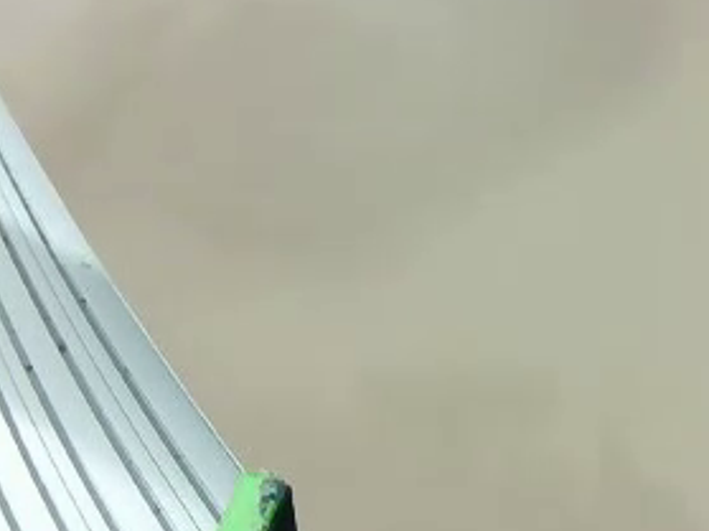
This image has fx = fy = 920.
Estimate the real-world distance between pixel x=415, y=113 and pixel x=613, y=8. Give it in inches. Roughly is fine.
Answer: About 7 inches
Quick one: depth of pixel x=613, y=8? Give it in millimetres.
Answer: About 597 millimetres
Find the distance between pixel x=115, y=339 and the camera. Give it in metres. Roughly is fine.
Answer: About 0.66 metres
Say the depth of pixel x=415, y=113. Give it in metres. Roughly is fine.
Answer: About 0.55 metres
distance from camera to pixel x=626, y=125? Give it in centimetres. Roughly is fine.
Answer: About 51 centimetres
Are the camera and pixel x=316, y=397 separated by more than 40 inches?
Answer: No
